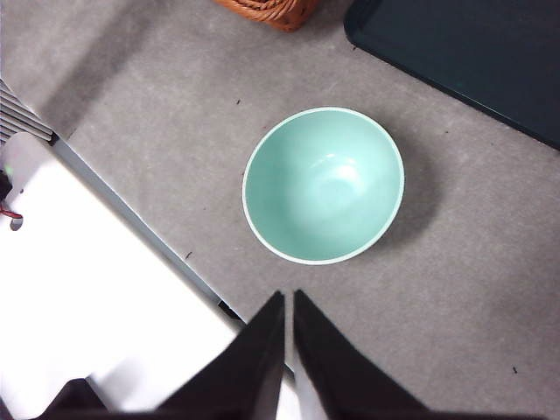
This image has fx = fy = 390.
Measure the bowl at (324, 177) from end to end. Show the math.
Real size: about 12.4 cm
Opposite edges: (242, 186), (403, 186)
Size in the image = 403 - 242 = 161 px
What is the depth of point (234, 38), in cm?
41.5
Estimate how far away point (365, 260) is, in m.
0.317
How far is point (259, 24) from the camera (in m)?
0.409
